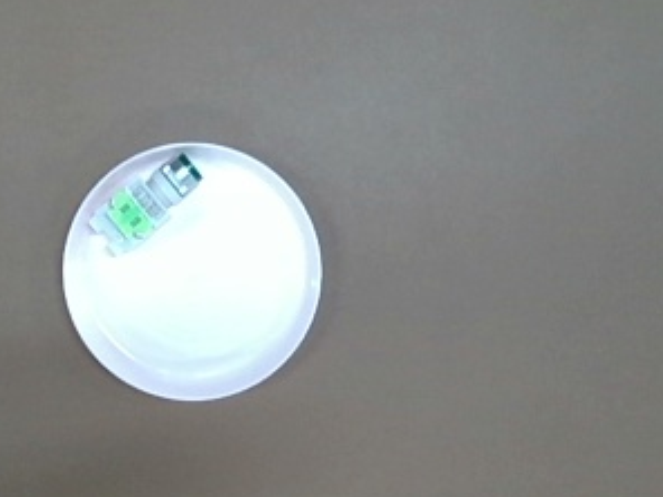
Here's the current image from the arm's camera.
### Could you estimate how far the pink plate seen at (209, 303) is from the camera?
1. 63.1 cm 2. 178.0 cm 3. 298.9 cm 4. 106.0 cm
1

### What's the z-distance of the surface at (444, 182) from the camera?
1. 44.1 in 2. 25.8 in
2

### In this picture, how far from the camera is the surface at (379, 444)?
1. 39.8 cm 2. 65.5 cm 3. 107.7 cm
2

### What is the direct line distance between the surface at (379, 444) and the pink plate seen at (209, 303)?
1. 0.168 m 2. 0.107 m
1

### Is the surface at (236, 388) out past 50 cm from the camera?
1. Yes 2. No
1

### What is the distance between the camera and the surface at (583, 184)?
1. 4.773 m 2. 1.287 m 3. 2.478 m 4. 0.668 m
4

